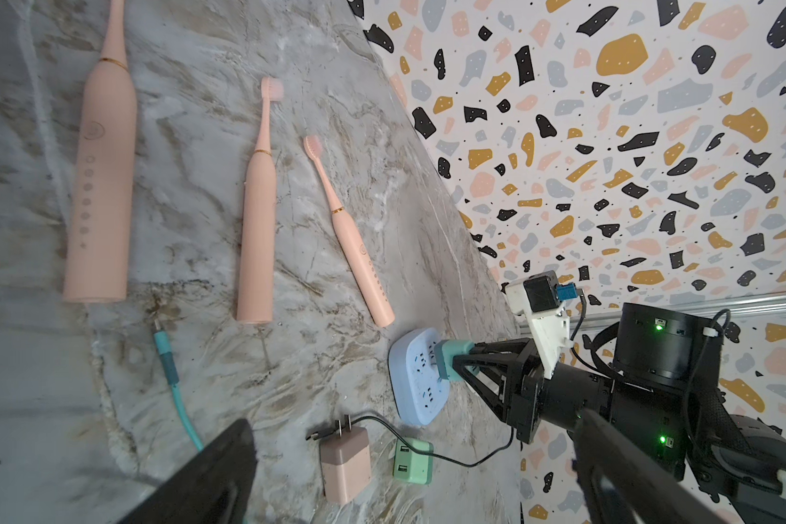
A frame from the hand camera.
**Question:** how far in front of the tool tip is the mint-green two-port charger located at (x=413, y=461), along the approach
Tell me briefly.
**Answer:** 6.1 in.

**Question:** Estimate the sideways and vertical offset of the mint-green two-port charger located at (x=413, y=461) from the gripper's line of sight. Reply in plain English.
**Answer:** Needs 0.2 in to the right and 10.4 in down to point at the mint-green two-port charger located at (x=413, y=461).

